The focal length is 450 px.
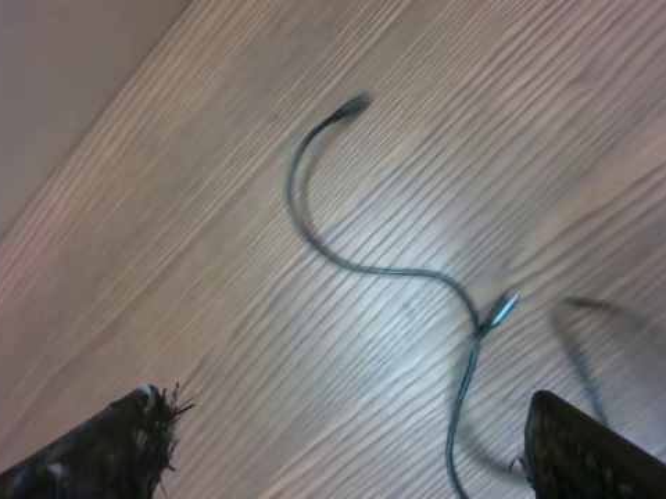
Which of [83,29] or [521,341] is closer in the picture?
[521,341]

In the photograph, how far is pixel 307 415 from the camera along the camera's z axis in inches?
15.12

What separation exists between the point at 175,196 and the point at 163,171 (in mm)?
29

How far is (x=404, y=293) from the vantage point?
363 millimetres

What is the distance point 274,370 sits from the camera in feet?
1.30

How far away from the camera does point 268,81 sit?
0.41 metres

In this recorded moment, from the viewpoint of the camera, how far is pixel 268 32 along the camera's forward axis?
411 mm

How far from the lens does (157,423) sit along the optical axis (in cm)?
9.0

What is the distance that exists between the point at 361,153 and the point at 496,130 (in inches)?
4.30

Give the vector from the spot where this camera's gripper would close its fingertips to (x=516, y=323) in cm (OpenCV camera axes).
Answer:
(13.5, 2.2, 24.0)

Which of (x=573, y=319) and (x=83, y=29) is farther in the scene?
(x=83, y=29)

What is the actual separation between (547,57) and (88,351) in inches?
19.42

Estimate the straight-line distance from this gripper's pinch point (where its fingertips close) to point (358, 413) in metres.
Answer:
0.29

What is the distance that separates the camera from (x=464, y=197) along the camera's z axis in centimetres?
35.1

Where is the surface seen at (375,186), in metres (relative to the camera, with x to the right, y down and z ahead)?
(0.036, -0.052, 0.374)

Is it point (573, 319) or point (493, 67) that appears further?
point (493, 67)

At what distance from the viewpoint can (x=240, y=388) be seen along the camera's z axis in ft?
1.33

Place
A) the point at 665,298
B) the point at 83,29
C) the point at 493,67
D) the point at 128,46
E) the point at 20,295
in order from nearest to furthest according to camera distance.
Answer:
the point at 665,298 → the point at 493,67 → the point at 83,29 → the point at 128,46 → the point at 20,295

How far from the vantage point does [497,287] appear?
341 mm

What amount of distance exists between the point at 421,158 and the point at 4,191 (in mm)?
414

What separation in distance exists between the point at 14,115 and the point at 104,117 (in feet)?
0.25

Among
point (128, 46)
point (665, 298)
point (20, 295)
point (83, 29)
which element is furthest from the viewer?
point (20, 295)

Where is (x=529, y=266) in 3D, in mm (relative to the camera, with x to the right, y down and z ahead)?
(149, 13, 334)

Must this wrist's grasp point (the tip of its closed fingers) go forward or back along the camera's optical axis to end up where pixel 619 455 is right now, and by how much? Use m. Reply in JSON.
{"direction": "back", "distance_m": 0.030}

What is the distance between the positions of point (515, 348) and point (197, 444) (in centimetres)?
29.2

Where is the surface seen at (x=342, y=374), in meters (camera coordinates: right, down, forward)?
(0.008, 0.105, 0.376)

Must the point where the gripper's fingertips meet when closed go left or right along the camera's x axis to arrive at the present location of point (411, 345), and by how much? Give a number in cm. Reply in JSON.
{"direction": "right", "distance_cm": 5.9}
